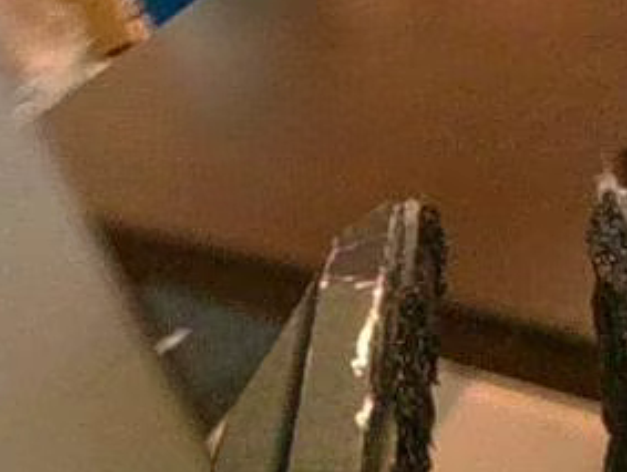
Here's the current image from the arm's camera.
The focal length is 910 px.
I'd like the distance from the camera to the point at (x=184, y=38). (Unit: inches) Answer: It's roughly 30.2 inches from the lens.
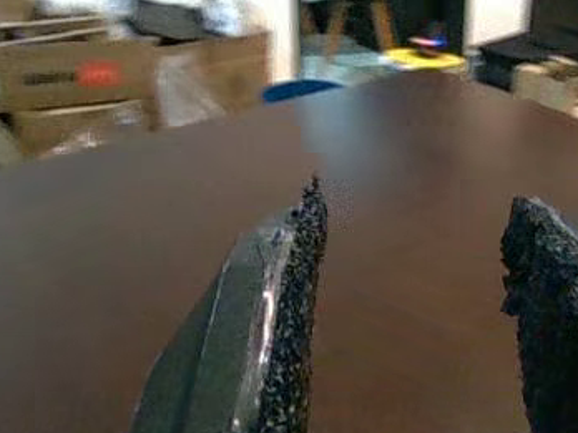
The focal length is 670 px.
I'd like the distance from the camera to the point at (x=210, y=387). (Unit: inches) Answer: It's roughly 2.9 inches from the lens.
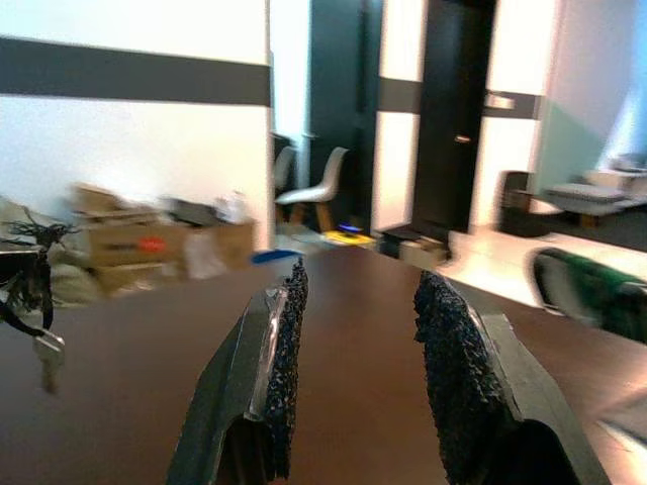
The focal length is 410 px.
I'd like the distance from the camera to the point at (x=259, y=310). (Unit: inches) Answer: It's roughly 3.5 inches from the lens.
